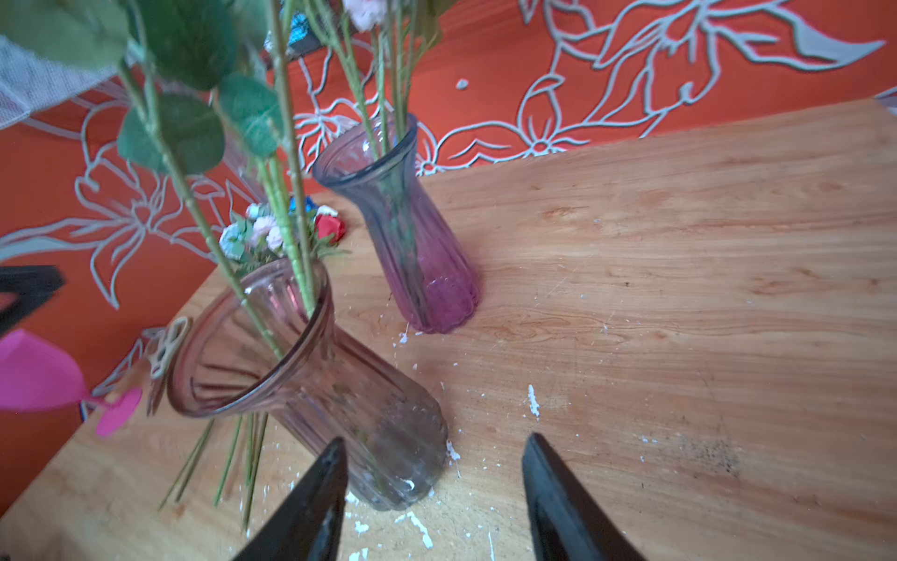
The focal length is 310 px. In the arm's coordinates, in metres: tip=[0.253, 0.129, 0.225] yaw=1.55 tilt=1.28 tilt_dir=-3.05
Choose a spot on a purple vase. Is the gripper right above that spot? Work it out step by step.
Purple vase: pixel (431, 277)
Going straight down, the gripper lands at: (543, 550)
Offset right in the picture ≈ -0.061 m
Offset up in the picture ≈ 0.211 m
Picture right, in the arm's axes = (cos(yaw), sin(yaw)) = (cos(1.55), sin(1.55)) = (0.021, 1.000)
Picture up, in the arm's axes = (-sin(yaw), cos(yaw)) = (-1.000, 0.021)
Move = offset right × picture right + offset up × picture up = -0.061 × (0.021, 1.000) + 0.211 × (-1.000, 0.021) = (-0.212, -0.057) m
Target = tip + move = (0.253, 0.129) + (-0.212, -0.057) = (0.041, 0.072) m
Length of the move = √((-0.212)² + (-0.057)²) = 0.220 m
Lined up (within 0.02 m)? 0.220 ≥ 0.02, so no
